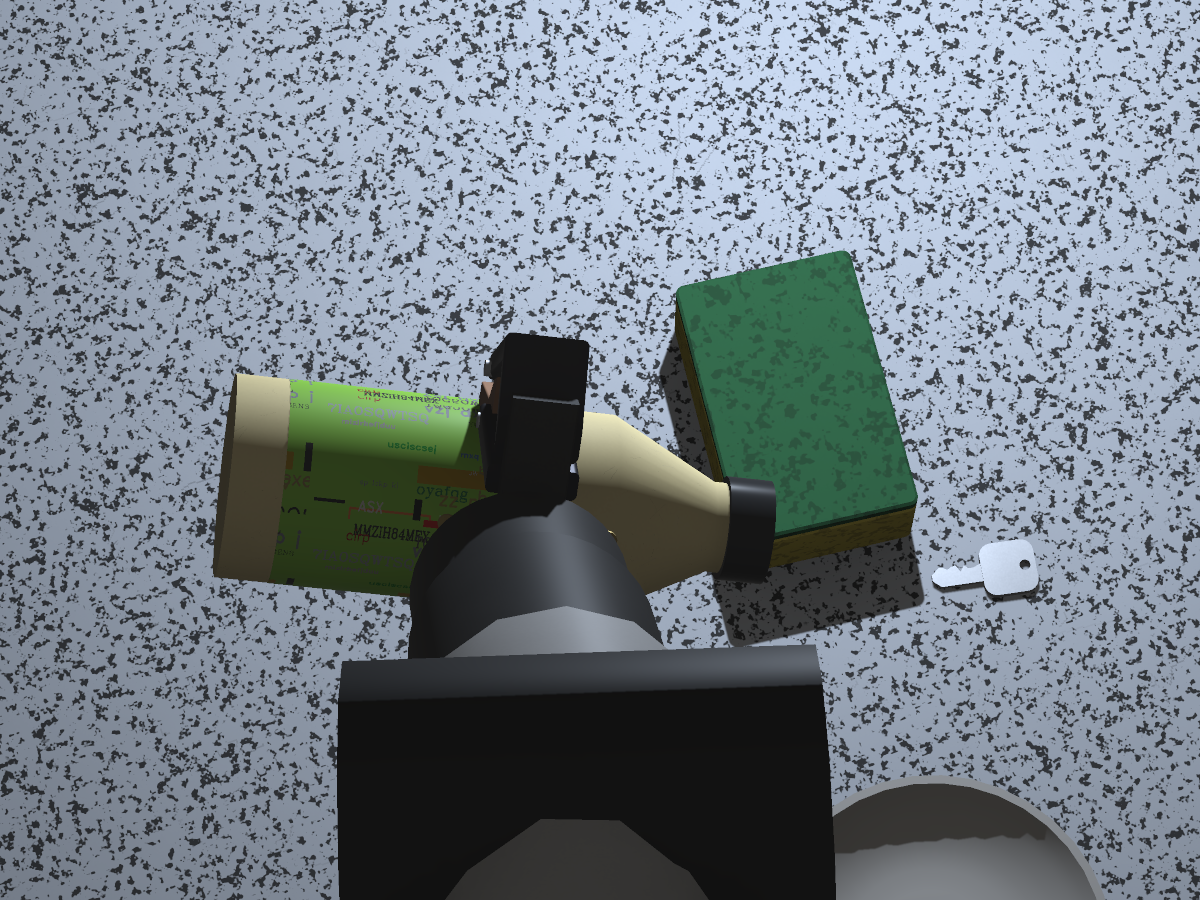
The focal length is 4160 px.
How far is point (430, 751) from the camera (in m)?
0.90
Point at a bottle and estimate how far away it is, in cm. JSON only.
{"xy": [420, 462], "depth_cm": 115.7}
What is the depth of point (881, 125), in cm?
160.4
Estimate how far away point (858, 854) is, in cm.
149.7
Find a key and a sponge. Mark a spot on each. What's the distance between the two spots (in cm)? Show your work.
Key: pixel (995, 570), depth ≈ 154.0 cm
Sponge: pixel (798, 402), depth ≈ 152.3 cm
Offset in the image plane ≈ 9.6 cm
Depth offset = 154.0 − 152.3 = 1.7 cm
Total distance = √(offset in the image plane² + depth offset²) = √(9.6² + 1.7²) = 9.7 cm
